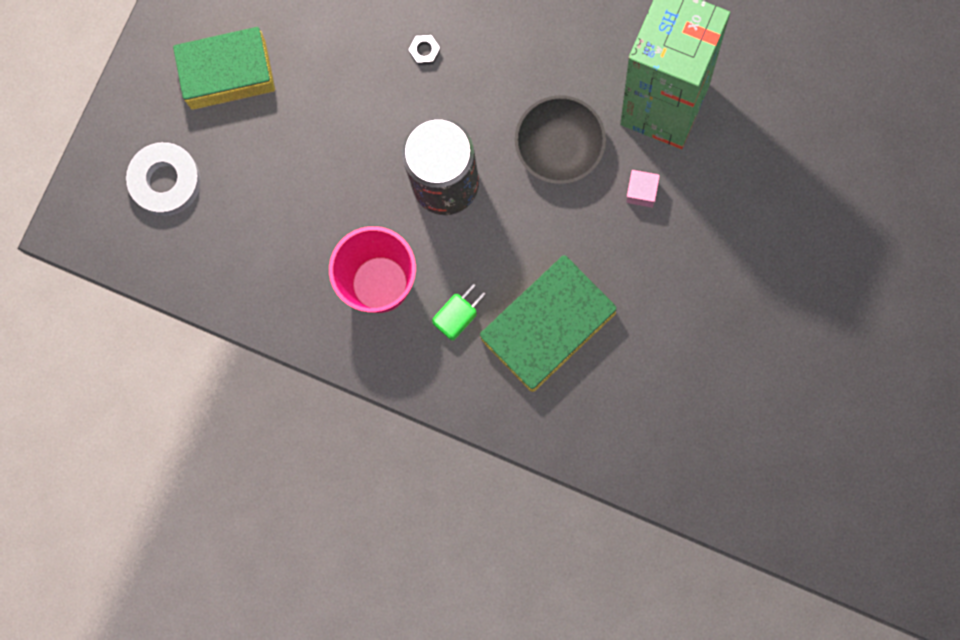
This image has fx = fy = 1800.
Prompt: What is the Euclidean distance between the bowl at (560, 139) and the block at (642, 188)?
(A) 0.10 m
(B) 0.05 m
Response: (A) 0.10 m

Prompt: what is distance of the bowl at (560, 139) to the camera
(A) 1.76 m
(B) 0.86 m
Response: (A) 1.76 m

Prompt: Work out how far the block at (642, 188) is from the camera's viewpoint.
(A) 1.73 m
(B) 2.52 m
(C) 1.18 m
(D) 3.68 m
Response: (A) 1.73 m

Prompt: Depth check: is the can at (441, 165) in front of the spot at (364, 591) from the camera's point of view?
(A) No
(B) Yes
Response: (B) Yes

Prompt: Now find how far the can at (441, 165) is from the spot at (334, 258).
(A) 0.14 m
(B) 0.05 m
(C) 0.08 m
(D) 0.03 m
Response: (A) 0.14 m

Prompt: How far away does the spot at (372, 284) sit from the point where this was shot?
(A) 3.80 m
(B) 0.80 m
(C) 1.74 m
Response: (C) 1.74 m

